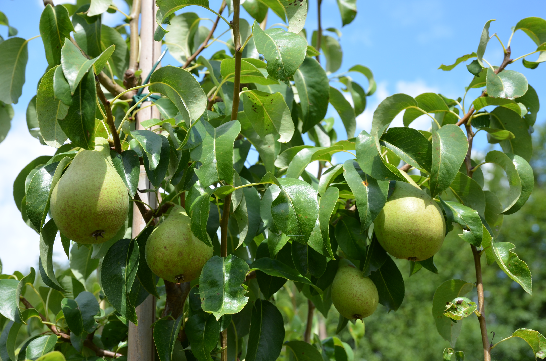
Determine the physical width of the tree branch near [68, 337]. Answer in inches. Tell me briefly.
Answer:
Approximately 0.3 in.
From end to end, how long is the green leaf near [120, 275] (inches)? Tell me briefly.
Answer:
I'd guess 2.6 in.
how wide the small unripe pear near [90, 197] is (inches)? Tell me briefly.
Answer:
It measures about 2.4 in.
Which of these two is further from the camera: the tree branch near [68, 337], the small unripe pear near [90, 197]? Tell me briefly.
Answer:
The tree branch is further.
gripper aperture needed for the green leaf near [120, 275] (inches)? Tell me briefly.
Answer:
1.2 in, roughly.
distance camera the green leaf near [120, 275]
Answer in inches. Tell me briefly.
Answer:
The depth is 20.0 in.
